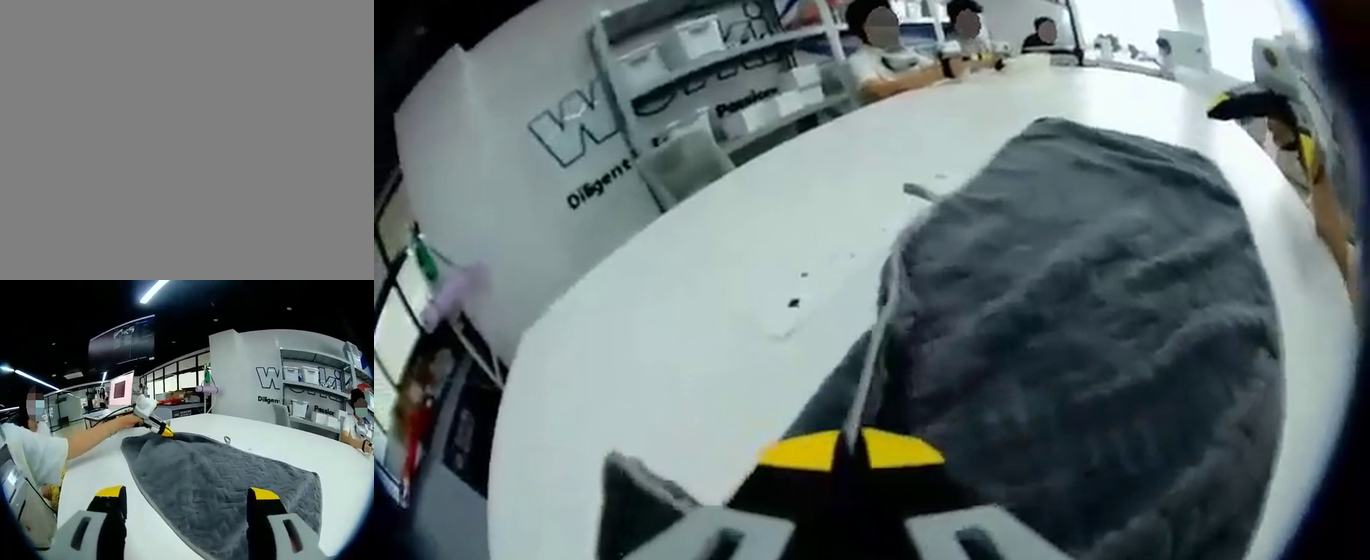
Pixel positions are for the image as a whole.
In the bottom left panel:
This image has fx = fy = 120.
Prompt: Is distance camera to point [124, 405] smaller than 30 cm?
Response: no

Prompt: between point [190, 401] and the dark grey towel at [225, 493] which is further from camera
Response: That would be point [190, 401].

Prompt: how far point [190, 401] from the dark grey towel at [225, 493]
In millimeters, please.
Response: About 2650 mm apart.

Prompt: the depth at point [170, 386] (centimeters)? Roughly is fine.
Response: Maybe 482 cm.

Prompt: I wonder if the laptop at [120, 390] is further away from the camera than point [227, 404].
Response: no

